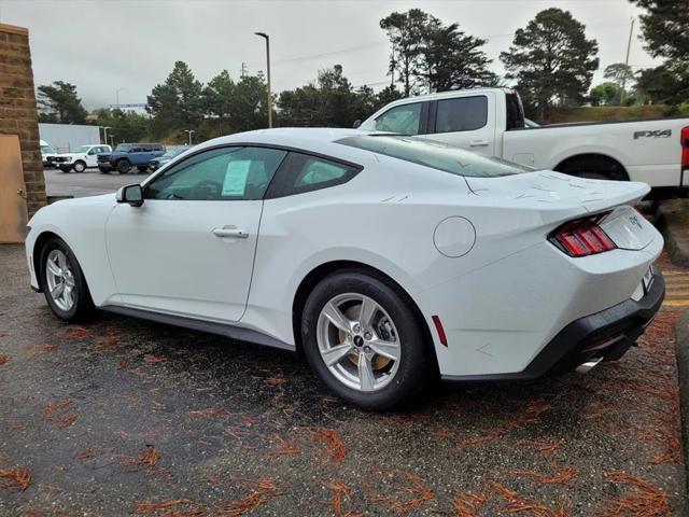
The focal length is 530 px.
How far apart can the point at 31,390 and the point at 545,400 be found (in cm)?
301

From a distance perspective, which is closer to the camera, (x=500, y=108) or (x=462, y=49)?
(x=500, y=108)

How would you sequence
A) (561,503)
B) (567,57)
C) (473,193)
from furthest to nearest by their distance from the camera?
(567,57)
(473,193)
(561,503)

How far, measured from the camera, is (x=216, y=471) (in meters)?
2.39

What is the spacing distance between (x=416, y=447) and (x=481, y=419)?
450 millimetres

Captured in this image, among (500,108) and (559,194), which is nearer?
(559,194)

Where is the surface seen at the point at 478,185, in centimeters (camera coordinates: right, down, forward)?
(65, -35, 259)

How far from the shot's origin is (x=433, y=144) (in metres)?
3.47

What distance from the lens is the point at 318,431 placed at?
2.69 meters

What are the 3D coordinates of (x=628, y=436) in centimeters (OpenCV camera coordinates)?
(135, 85, 254)

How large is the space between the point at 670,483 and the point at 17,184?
9.52 metres

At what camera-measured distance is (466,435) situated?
262 centimetres

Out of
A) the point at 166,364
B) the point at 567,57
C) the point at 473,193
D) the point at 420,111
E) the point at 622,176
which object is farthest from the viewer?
the point at 567,57

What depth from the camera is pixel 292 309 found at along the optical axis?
300 centimetres

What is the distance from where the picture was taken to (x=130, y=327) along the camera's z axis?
4.37 meters

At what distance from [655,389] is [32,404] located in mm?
3533

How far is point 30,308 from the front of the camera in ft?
16.3

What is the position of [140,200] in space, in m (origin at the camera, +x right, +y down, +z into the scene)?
(-1.41, -0.40, 3.70)

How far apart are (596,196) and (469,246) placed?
0.73 meters

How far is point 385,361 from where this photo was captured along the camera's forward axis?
283 centimetres

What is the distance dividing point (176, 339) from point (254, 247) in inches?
56.3

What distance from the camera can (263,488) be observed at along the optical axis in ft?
7.41

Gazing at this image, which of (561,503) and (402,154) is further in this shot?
(402,154)
